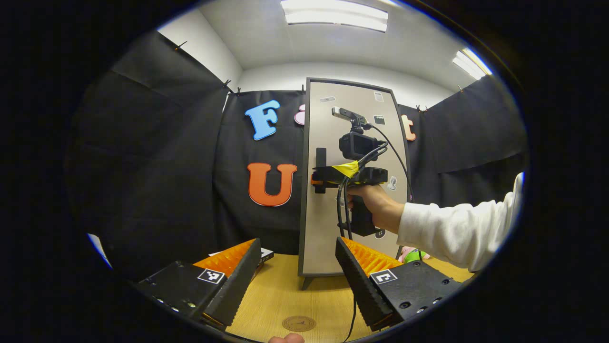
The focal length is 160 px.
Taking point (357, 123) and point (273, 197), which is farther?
point (273, 197)

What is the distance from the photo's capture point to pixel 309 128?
0.470 metres

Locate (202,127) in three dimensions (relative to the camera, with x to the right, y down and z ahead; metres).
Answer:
(-0.640, -0.325, 0.775)

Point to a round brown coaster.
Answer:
(298,323)

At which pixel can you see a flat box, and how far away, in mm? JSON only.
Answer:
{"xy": [264, 254], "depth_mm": 557}

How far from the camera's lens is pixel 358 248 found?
0.386 ft

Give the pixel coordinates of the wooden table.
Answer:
(280,295)

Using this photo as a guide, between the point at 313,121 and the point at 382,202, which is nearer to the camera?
the point at 382,202

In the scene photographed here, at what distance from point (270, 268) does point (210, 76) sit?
143.4 cm

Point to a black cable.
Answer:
(354, 309)

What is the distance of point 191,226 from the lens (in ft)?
2.065

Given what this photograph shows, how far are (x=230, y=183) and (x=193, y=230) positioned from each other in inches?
16.23

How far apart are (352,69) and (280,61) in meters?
1.084

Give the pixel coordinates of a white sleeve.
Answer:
[452,234]

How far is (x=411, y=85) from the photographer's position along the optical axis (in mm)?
1393

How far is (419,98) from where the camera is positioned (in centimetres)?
134.4

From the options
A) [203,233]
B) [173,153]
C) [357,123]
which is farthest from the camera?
[203,233]

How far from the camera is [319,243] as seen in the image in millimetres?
421

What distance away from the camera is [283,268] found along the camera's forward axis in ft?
1.993

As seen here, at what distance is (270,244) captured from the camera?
81.1 centimetres

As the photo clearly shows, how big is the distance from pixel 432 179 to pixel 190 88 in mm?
1842

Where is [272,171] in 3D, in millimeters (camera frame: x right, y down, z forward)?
(-183, -8, 892)
